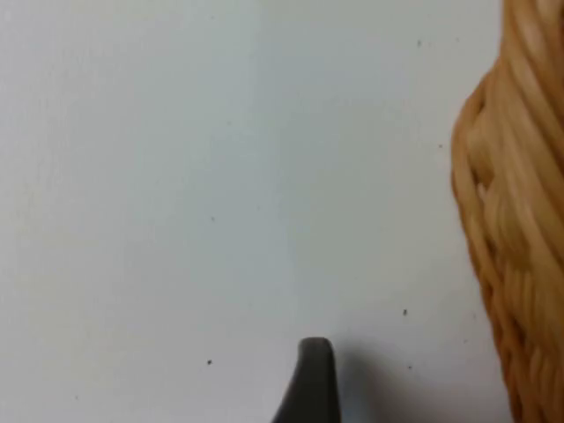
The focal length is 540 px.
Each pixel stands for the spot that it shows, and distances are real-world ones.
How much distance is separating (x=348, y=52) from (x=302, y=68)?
0.014 metres

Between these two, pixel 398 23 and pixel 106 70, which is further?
pixel 398 23

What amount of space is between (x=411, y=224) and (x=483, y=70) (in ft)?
0.164

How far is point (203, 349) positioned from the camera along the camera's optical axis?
13.5cm

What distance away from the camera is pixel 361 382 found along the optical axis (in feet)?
0.480

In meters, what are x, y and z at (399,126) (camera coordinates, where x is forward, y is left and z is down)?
(0.151, -0.032, -0.026)

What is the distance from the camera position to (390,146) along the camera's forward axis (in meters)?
0.150

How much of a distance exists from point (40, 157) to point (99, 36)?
0.032m

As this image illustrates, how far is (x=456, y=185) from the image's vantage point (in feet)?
0.487

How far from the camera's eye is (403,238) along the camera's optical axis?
15.0 cm

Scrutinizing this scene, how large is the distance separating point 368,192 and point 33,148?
0.084 meters

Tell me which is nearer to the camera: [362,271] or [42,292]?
[42,292]

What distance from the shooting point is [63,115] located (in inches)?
5.02

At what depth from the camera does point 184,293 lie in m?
0.134

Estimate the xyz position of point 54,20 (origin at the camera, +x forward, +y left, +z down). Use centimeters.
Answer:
(12.7, 5.4, -4.7)

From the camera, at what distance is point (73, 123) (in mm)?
128

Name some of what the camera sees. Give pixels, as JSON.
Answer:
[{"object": "wicker wall", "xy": [515, 221]}]
